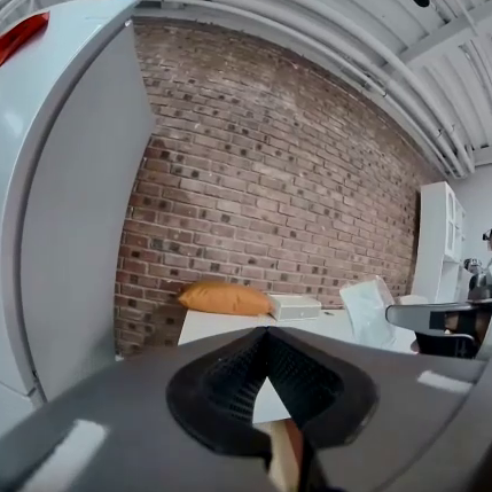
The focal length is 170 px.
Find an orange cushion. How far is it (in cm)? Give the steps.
Location: (203, 296)
Edge pixels: (182, 293), (271, 304)
Span in the image = sqrt((271 - 182)^2 + (304 - 293)^2) = 90 px
Real span ≈ 35.4 cm
Depth = focal length * real span / span in the image = 170 * 35.4 / 90 = 66.9 cm
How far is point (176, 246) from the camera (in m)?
0.727
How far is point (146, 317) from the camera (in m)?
0.681
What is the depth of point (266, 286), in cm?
89.2
